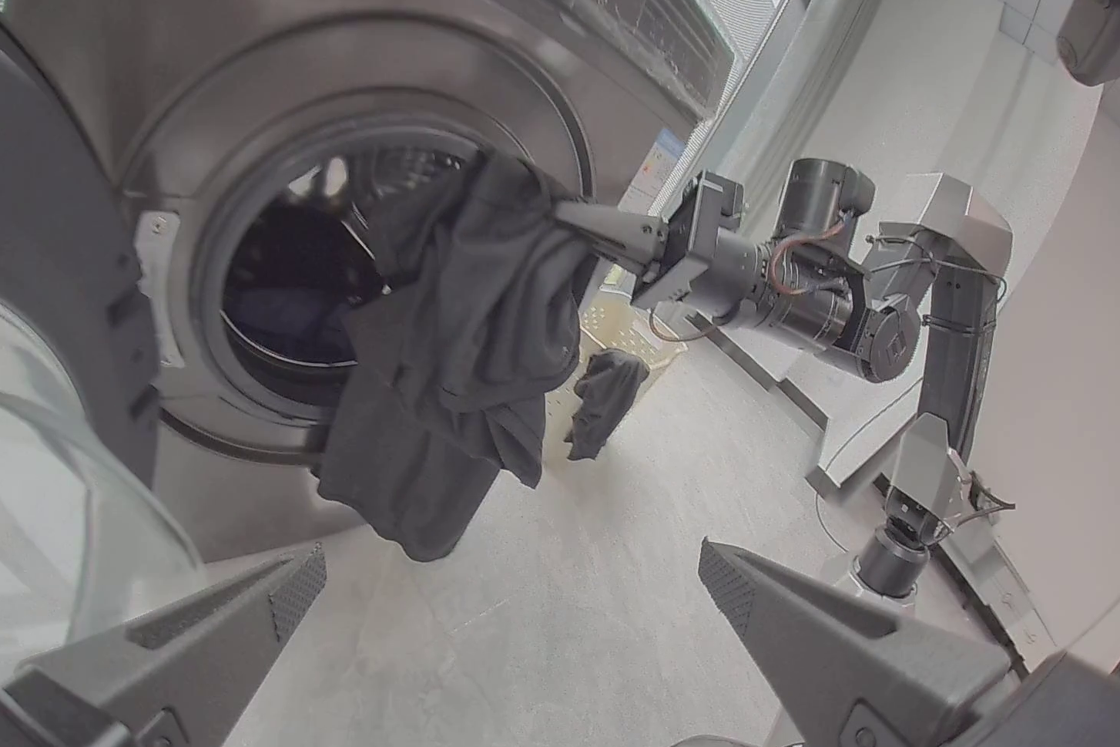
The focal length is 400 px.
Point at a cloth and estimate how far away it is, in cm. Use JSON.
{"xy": [461, 352], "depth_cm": 24.0}
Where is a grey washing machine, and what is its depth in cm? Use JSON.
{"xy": [316, 19], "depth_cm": 16.6}
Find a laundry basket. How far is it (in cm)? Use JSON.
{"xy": [609, 324], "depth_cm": 110.5}
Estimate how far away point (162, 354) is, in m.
0.25
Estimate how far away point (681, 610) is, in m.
0.73
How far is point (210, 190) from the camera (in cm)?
20.2
